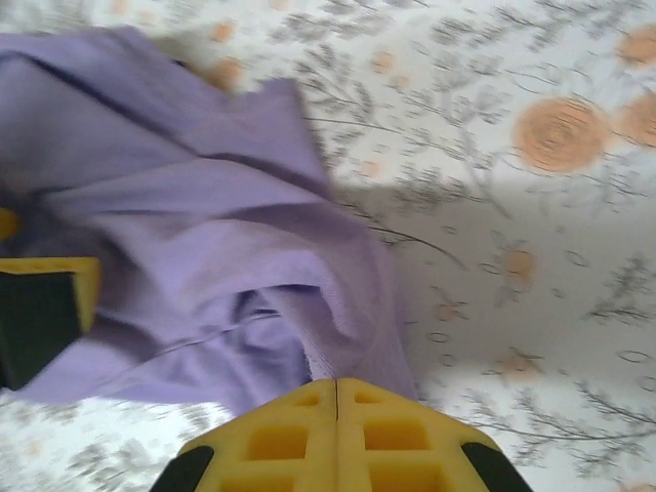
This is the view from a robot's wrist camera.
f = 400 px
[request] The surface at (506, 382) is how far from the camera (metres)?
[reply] 0.180 m
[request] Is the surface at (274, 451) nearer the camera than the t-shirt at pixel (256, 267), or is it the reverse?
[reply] The surface at (274, 451)
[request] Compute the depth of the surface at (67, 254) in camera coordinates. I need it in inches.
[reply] 9.8 in
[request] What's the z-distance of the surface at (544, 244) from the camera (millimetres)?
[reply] 186 mm
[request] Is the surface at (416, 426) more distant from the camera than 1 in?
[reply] Yep
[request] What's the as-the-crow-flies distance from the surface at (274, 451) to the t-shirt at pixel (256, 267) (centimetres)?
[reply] 11.9 cm
